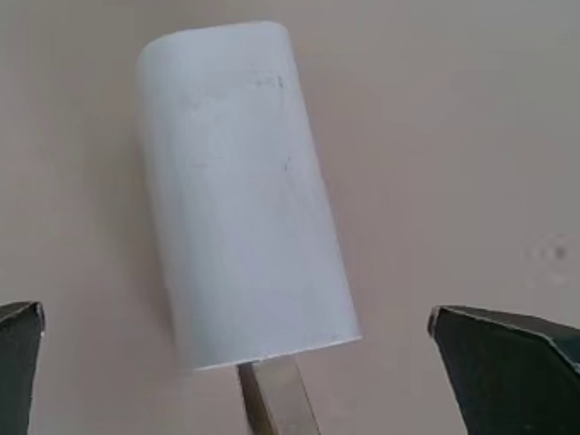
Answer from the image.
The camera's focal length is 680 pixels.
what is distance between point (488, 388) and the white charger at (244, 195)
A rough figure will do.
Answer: Best guess: 5 centimetres.
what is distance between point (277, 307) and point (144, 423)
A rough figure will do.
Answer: Best guess: 3 centimetres.
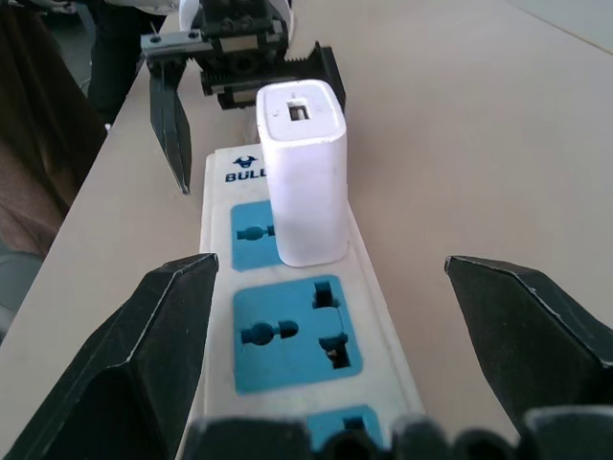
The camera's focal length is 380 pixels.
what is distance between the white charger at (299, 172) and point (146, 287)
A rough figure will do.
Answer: Best guess: 5 centimetres.
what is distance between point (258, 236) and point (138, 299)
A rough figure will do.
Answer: Best guess: 7 centimetres.
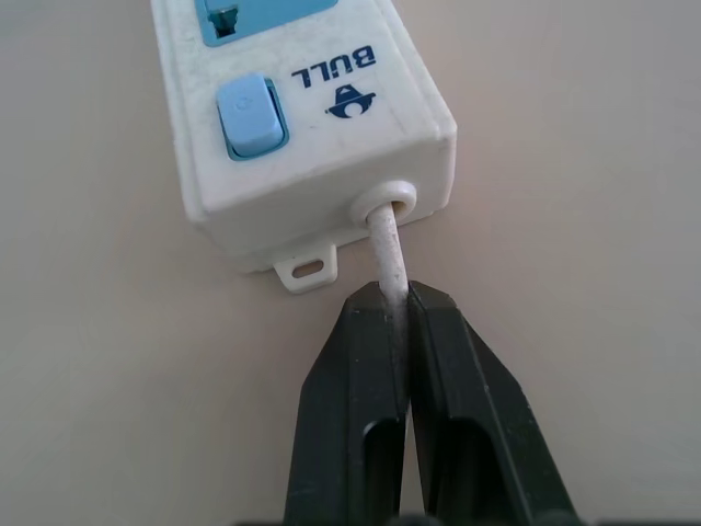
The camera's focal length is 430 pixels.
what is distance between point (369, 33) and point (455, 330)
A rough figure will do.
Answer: Best guess: 7 centimetres.
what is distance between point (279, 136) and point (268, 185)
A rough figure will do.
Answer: Best guess: 1 centimetre.
